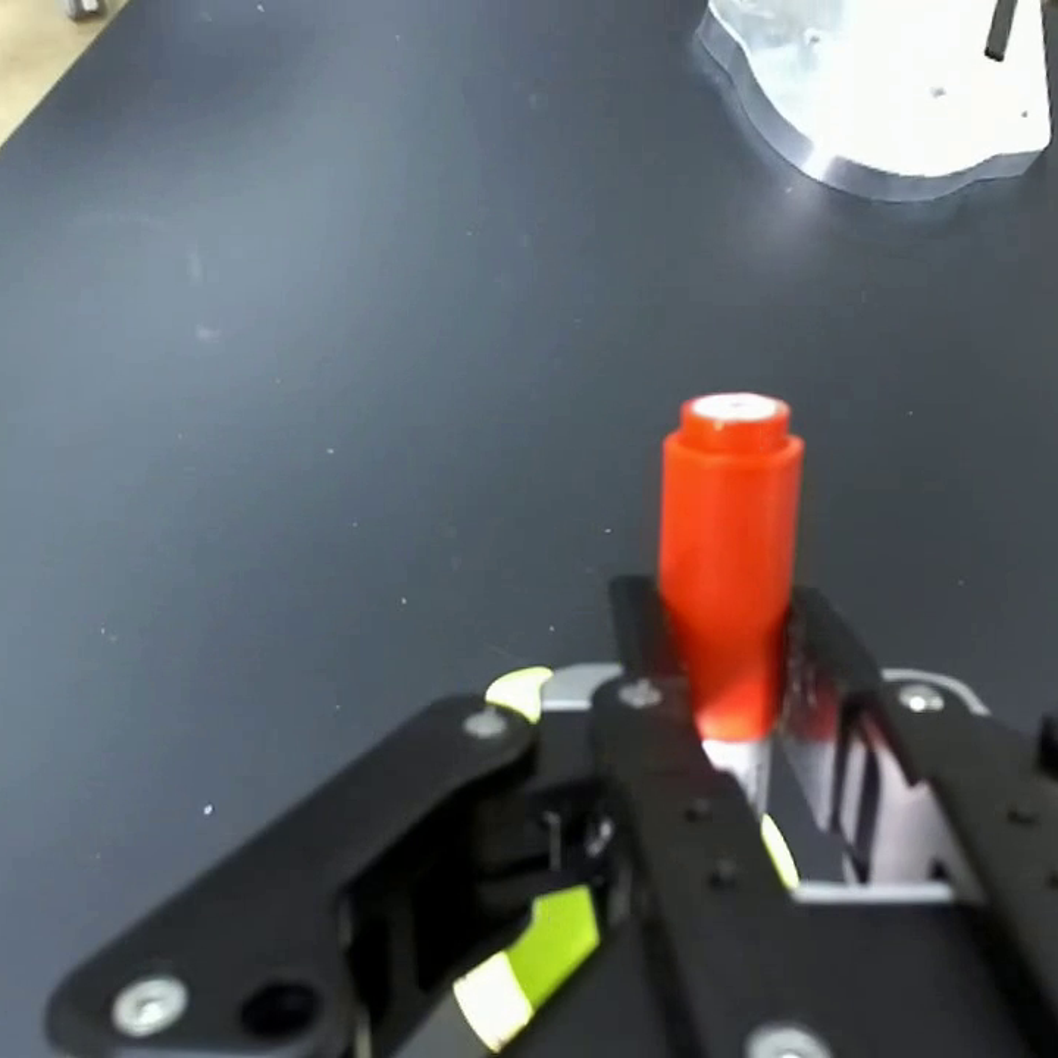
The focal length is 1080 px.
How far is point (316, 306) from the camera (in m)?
0.452
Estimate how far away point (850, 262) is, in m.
0.520
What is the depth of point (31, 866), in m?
0.342
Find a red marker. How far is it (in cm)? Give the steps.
Position in the image: (731, 453)
Opposite edges: (658, 563), (792, 570)
Size in the image = sqrt((792 - 658)**2 + (570 - 563)**2) = 134 px
Actual size ~ 1.9 cm
Depth = focal length * actual size / size in the image = 1080 * 1.9 / 134 = 15.3 cm
